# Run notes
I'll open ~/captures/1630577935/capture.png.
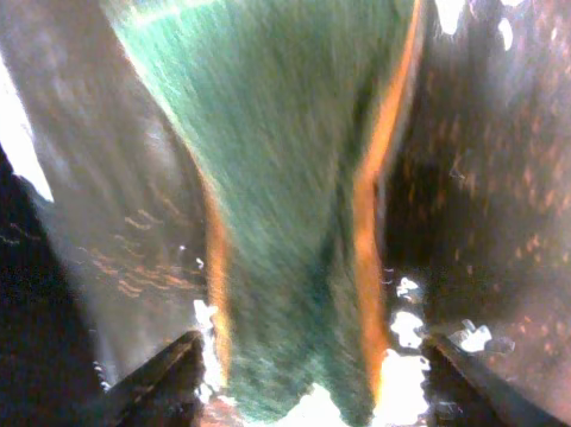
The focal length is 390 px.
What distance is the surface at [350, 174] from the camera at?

I'd estimate 0.096 metres.

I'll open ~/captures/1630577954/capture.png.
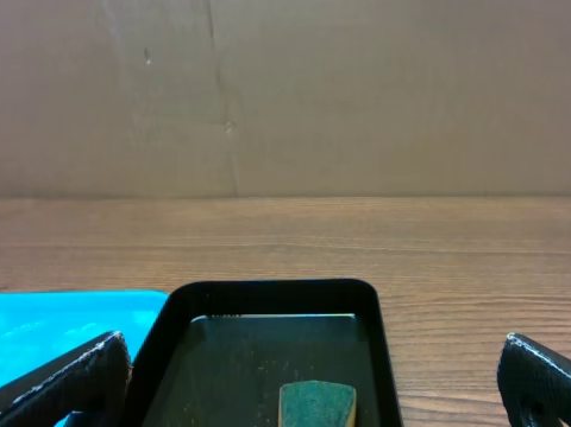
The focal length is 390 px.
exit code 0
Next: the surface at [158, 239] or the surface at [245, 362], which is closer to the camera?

It's the surface at [245, 362].

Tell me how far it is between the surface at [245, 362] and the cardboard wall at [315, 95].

About 0.386 metres, straight-line.

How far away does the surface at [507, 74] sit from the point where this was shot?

That's 0.510 metres.

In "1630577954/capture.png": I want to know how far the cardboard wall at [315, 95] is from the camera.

Its depth is about 0.561 metres.

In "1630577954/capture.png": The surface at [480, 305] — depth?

That's 0.371 metres.

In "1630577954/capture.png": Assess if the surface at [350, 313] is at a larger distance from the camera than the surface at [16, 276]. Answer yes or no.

no

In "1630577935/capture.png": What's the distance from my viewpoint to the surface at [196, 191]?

0.105 metres or so.

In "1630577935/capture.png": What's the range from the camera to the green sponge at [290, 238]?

Maybe 0.103 metres.

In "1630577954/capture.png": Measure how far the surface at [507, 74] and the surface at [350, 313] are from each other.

My estimate is 0.405 metres.

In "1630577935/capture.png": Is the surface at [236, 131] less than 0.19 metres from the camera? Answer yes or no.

yes

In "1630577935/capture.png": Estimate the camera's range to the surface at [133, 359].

Maybe 0.127 metres.

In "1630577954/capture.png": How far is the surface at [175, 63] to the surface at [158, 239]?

Close to 0.255 metres.

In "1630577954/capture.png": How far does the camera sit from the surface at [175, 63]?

0.566 metres, roughly.

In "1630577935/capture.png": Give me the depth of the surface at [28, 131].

0.107 metres from the camera.

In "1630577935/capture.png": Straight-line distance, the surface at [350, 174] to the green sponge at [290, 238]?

The distance is about 0.023 metres.

